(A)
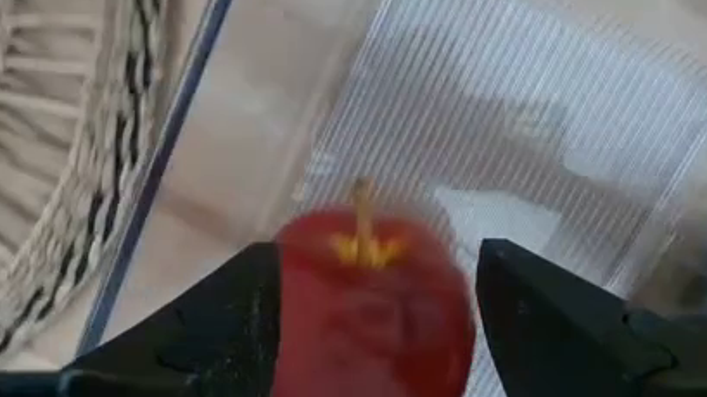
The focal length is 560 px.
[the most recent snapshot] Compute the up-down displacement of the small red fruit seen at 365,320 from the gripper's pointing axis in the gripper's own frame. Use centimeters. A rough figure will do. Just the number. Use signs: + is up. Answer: -3
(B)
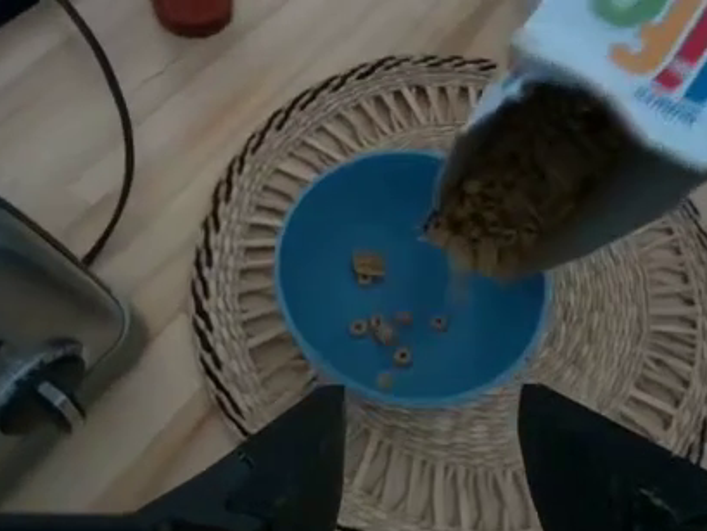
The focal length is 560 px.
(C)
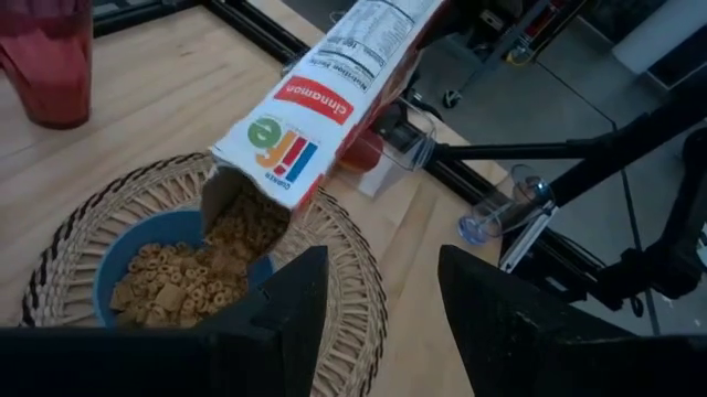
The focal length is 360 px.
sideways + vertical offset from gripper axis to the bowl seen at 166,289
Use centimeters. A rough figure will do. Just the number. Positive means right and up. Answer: (-19, -14)
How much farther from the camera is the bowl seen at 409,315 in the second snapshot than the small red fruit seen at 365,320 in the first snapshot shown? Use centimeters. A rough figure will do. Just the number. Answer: 22
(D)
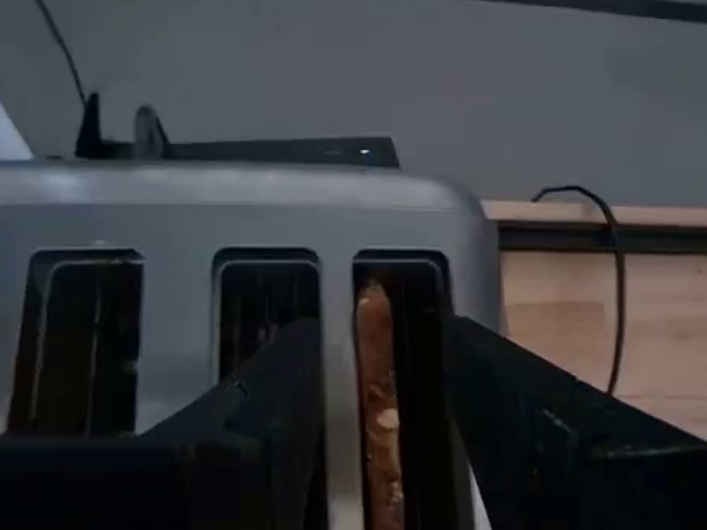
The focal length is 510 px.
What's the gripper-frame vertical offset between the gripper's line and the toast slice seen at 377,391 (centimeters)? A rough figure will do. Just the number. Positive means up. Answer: -4
